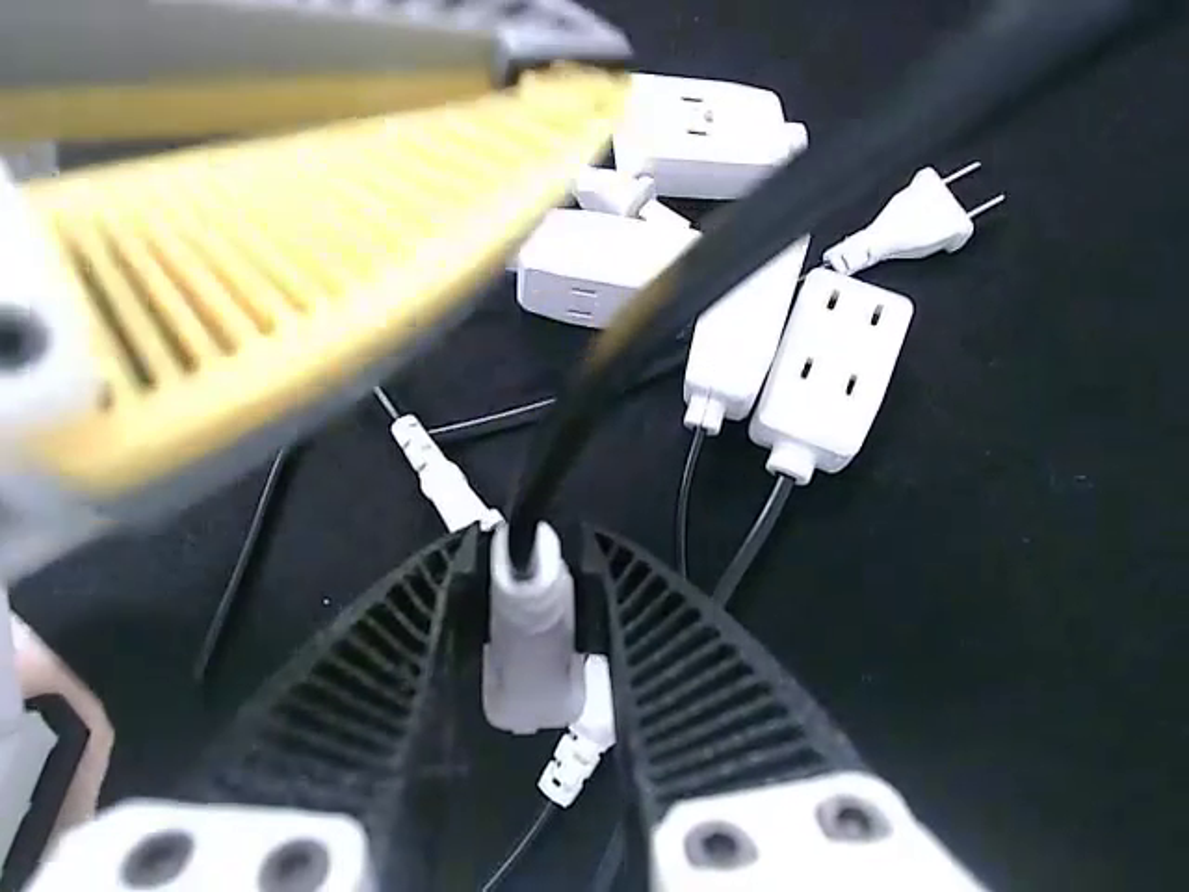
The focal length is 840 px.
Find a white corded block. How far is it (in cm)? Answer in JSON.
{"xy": [584, 264], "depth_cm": 22.0}
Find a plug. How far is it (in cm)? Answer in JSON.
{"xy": [922, 222], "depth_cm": 24.3}
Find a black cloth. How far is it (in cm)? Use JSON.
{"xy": [972, 593], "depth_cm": 21.9}
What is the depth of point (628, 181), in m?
0.239
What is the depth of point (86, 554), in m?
0.224
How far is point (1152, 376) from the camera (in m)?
0.237
